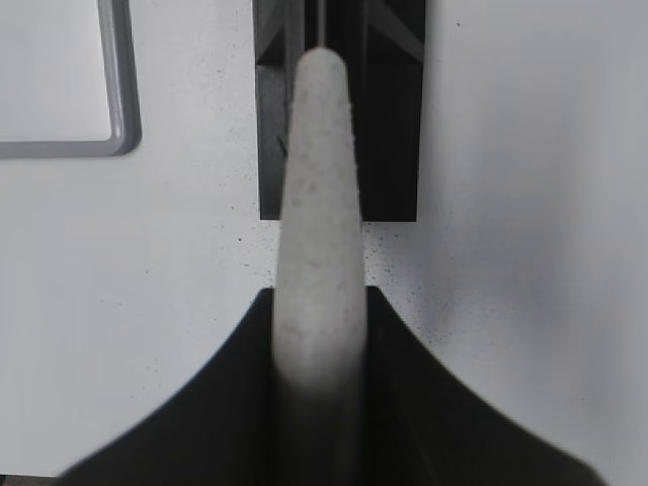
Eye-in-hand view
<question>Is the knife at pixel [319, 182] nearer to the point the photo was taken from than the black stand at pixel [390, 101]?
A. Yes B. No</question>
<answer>A</answer>
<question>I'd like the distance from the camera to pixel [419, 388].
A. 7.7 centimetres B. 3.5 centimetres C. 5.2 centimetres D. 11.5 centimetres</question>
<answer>A</answer>
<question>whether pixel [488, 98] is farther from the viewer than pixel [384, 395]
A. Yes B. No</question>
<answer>A</answer>
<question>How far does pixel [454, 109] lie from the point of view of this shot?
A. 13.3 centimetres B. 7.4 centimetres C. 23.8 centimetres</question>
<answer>C</answer>
